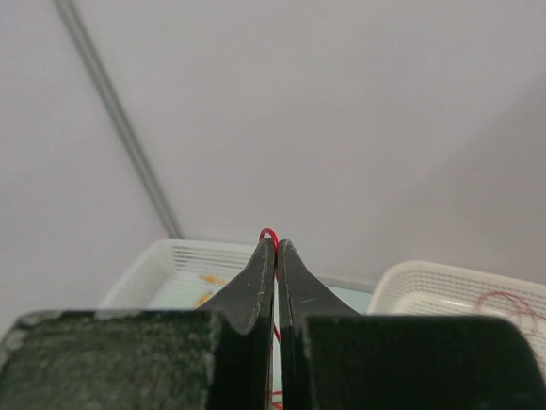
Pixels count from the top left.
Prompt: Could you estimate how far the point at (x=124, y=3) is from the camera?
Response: 0.697 m

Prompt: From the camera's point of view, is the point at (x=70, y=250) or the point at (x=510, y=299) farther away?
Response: The point at (x=70, y=250)

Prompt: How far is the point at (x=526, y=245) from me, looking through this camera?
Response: 0.640 m

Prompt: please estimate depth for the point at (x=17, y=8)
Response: 0.690 m

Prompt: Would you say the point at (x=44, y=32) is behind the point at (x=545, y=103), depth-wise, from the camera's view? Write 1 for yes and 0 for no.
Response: 1

